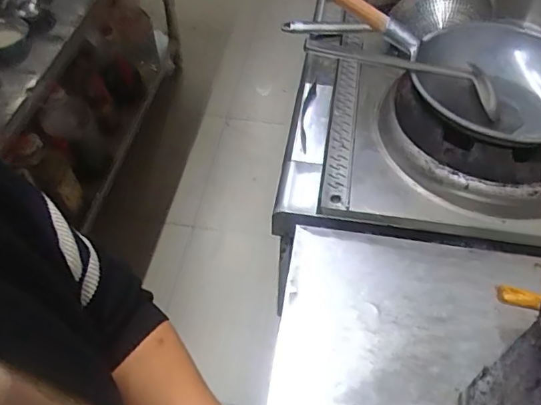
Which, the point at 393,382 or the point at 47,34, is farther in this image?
the point at 47,34

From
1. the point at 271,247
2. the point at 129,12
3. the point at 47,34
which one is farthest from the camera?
the point at 129,12

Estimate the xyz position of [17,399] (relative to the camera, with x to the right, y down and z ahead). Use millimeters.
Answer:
(-127, 99, 251)

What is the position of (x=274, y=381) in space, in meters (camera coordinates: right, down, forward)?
(0.006, 0.260, 0.729)

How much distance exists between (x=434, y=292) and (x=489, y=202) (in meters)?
0.260

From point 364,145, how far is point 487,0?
1.918 feet

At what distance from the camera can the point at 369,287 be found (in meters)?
0.802

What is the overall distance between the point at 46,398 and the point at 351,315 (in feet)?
1.852

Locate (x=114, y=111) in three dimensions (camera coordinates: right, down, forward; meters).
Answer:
(-0.586, -0.342, 1.887)

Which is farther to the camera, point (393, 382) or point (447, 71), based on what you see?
point (447, 71)

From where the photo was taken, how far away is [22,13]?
136.6 centimetres

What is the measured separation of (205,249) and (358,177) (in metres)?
0.993

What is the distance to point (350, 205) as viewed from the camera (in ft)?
3.229

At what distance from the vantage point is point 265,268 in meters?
1.800

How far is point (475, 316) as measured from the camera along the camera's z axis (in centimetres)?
77.1

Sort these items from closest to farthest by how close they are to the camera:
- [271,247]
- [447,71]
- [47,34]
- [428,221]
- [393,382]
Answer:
[393,382]
[428,221]
[447,71]
[47,34]
[271,247]

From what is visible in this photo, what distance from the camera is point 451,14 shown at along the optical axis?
136.3 cm

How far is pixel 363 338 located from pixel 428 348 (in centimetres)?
9.5

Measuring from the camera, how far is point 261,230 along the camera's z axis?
72.22 inches

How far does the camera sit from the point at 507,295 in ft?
2.306

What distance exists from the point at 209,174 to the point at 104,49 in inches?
28.10

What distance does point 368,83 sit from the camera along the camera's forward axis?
4.054 feet

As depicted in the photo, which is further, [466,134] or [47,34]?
[47,34]
